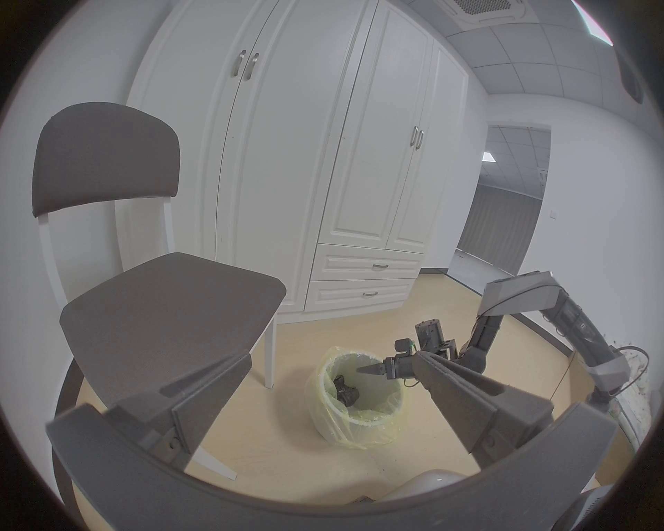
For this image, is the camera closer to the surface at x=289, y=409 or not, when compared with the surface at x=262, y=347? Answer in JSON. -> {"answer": true}
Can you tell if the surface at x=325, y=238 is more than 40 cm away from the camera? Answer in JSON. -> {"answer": true}
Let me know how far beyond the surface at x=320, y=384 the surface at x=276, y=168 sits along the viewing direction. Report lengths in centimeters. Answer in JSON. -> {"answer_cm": 17.2}
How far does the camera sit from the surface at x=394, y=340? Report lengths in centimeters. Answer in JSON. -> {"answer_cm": 95.3}
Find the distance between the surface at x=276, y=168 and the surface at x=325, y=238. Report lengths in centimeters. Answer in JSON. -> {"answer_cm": 34.3}
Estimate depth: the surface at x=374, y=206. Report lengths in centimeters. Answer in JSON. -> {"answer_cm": 80.5}
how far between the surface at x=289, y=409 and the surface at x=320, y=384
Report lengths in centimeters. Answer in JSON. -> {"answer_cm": 24.4}
